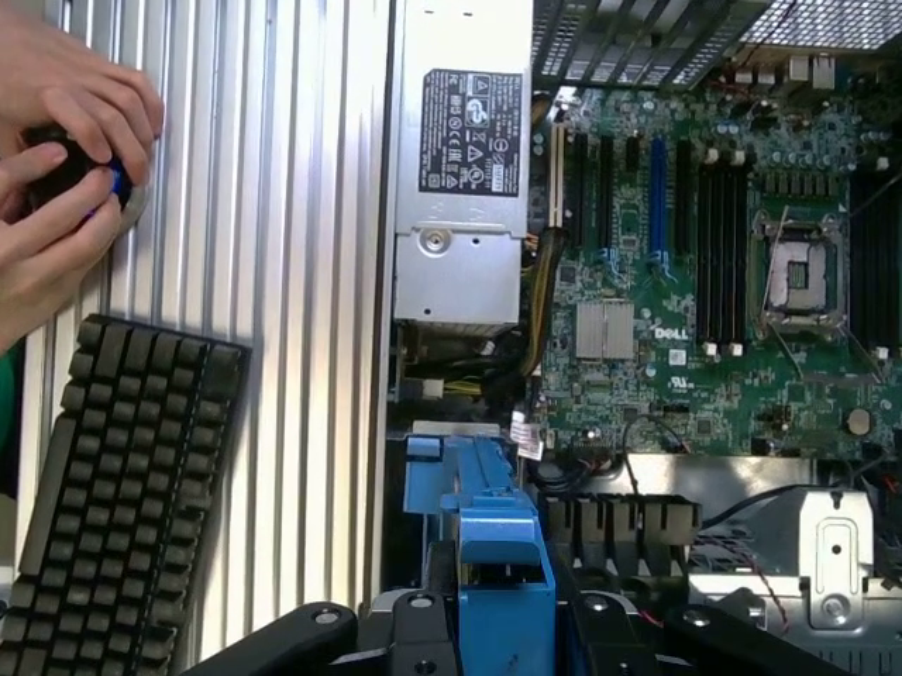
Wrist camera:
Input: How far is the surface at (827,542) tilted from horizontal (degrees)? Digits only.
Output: 3
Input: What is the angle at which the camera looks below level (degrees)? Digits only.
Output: 86
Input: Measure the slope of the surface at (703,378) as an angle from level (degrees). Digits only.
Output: 1
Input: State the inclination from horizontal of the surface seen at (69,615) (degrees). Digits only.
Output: 2
